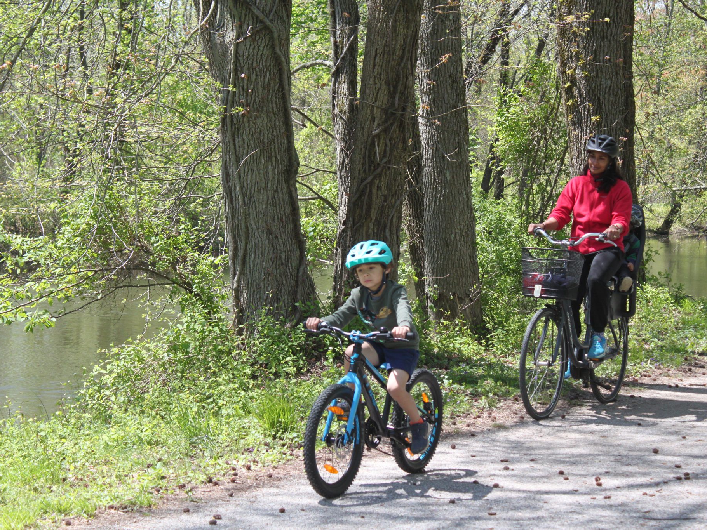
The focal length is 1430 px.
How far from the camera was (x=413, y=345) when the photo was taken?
915 centimetres

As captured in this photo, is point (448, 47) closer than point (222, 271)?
No

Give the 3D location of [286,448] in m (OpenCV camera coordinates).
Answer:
(-0.50, 1.36, 10.63)

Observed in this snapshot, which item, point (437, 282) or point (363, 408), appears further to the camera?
point (437, 282)

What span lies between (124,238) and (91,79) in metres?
4.96

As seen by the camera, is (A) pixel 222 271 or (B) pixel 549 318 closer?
(B) pixel 549 318

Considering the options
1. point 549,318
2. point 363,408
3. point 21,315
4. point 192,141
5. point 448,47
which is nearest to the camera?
point 363,408

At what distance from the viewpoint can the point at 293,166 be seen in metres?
15.5

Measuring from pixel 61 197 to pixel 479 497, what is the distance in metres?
9.41

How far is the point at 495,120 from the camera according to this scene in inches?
1298

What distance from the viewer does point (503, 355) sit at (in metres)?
19.2

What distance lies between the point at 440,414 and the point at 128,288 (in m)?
12.2

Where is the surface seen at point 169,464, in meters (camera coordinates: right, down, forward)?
(-1.30, 1.42, 10.12)

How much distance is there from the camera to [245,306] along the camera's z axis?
1544 cm

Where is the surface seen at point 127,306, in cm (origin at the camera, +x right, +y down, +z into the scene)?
(-616, 113, 3899)

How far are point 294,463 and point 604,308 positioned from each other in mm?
3700

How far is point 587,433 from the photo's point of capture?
11565 mm

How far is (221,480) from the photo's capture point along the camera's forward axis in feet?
31.2

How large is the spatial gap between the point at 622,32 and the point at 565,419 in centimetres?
812

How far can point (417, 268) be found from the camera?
2474 centimetres

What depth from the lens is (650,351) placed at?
17.8 metres

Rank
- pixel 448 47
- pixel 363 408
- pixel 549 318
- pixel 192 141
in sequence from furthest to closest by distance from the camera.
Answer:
1. pixel 448 47
2. pixel 192 141
3. pixel 549 318
4. pixel 363 408

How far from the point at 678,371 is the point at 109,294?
7.83m
